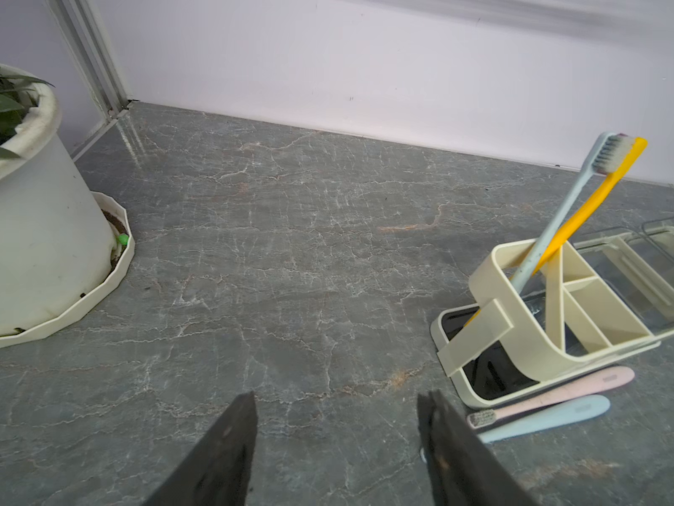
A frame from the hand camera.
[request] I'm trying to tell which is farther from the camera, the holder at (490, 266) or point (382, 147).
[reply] Point (382, 147), by depth.
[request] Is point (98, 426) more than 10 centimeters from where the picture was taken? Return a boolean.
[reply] True
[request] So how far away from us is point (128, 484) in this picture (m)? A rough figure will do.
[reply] It's about 0.19 meters away.
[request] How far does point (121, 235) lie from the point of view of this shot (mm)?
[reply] The camera is 294 millimeters from point (121, 235).
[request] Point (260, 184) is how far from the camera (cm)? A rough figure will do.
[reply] Maybe 38 centimeters.
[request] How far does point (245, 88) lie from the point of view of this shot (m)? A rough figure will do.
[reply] 0.46 meters from the camera.
